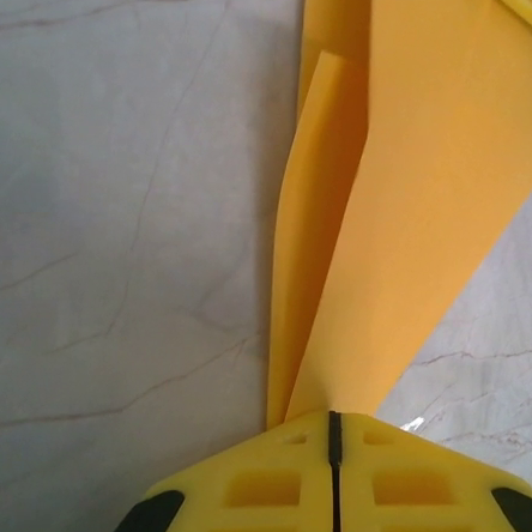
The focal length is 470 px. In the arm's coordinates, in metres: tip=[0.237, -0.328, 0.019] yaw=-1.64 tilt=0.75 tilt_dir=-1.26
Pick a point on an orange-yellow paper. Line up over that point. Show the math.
Orange-yellow paper: at (472, 92)
Where the gripper would land: (324, 432)
Gap right in the picture ≈ 0.041 m
Gap up in the picture ≈ 0.069 m
Picture right, in the arm's axes = (cos(yaw), sin(yaw)) = (cos(-1.64), sin(-1.64)) = (-0.069, -0.998)
Picture up, in the arm's axes = (-sin(yaw), cos(yaw)) = (0.998, -0.069)
Move = gap right · picture right + gap up · picture up = 0.041 · (-0.069, -0.998) + 0.069 · (0.998, -0.069) = (0.066, -0.046) m
Target = tip + move = (0.237, -0.328) + (0.066, -0.046) = (0.303, -0.374) m
Length of the move = √(0.066² + (-0.046)²) = 0.080 m
Lined up before moving (within 0.02 m)? 0.080 ≥ 0.02, so no
